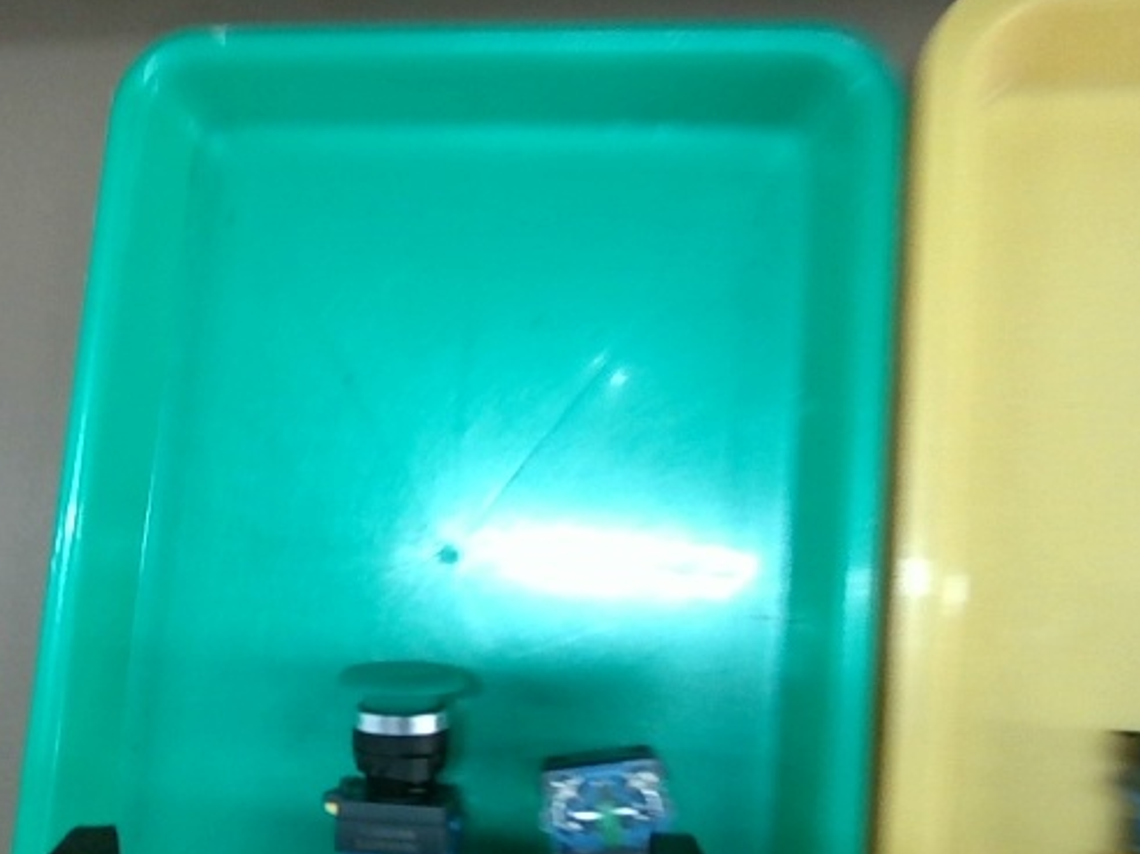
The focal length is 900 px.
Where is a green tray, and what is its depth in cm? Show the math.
Pixel: (484, 349)
Opposite edges: (56, 537), (878, 568)
Size in the image = sqrt((878 - 56)^2 + (568 - 537)^2) = 823 px
Actual size ≈ 24.8 cm
Distance from the camera = focal length * actual size / size in the image = 900 * 24.8 / 823 = 27.1 cm
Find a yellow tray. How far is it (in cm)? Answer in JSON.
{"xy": [1041, 523], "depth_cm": 26.5}
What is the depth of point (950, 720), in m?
0.264
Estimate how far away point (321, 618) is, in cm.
29.6
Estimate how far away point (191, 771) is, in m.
0.297
